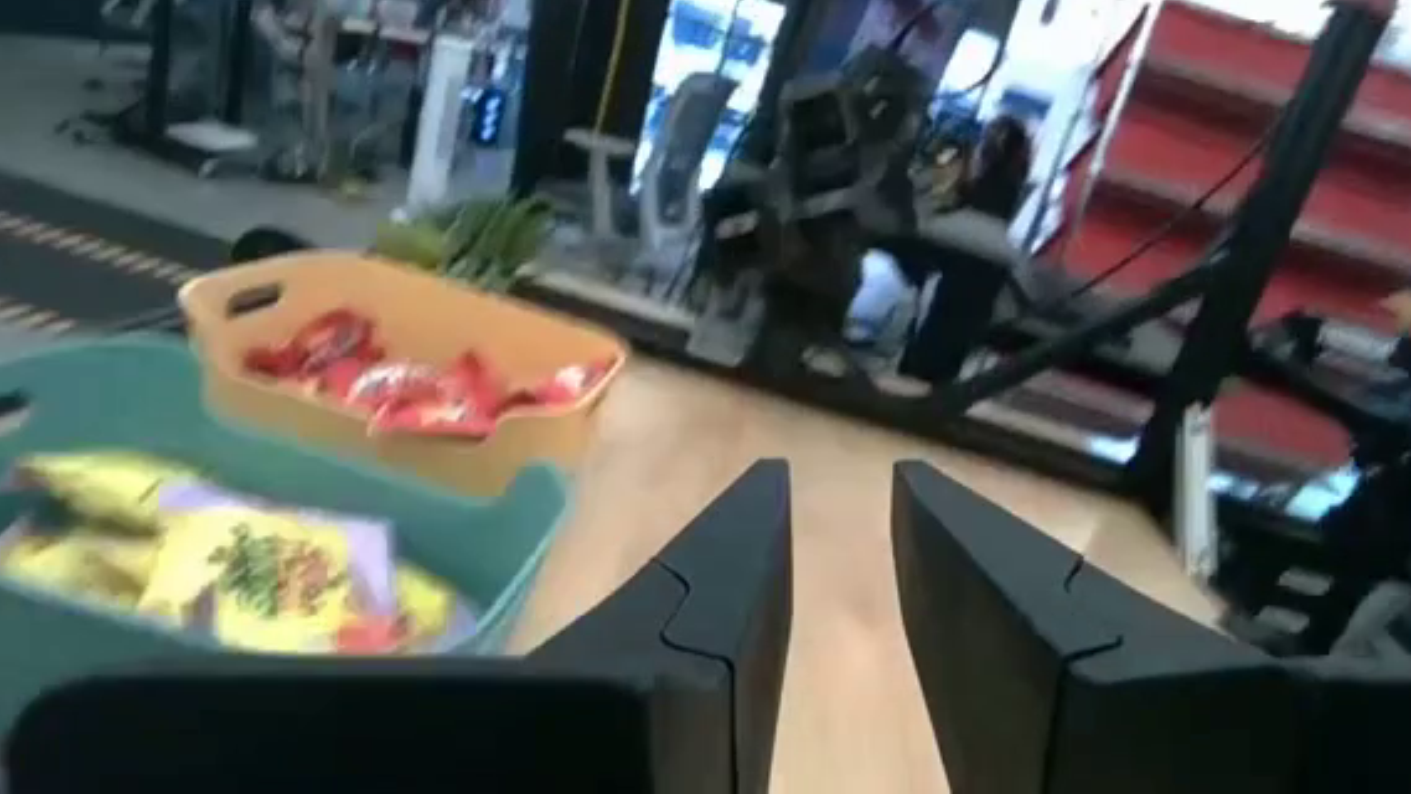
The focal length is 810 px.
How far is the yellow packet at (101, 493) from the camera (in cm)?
28.7
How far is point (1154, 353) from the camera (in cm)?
112.8
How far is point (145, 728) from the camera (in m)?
0.034
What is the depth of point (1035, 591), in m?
0.068
